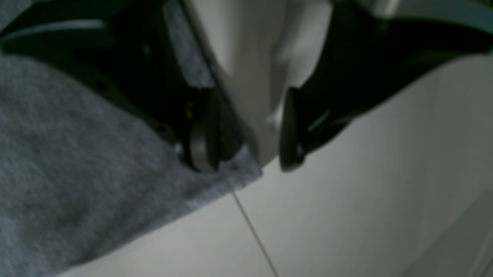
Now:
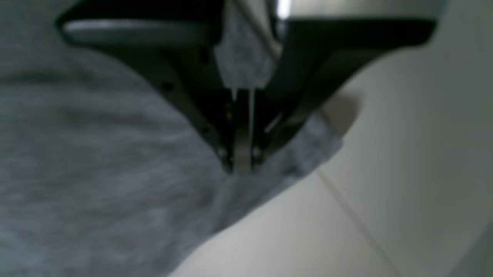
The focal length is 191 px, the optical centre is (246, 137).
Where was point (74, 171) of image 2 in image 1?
out of view
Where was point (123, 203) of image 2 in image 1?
out of view
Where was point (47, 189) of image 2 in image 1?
out of view
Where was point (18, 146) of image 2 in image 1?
out of view
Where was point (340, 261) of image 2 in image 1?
out of view
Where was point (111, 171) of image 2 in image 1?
out of view
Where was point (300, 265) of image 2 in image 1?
out of view
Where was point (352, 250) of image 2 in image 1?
out of view
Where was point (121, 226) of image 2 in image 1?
out of view
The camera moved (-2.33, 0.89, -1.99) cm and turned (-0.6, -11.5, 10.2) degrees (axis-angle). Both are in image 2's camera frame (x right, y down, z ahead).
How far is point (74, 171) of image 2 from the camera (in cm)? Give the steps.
Match in image 1: out of view, so can't triangulate
Estimated depth ≈ 13.1 cm
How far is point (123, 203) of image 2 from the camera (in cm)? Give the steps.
Match in image 1: out of view, so can't triangulate
Estimated depth ≈ 13.7 cm
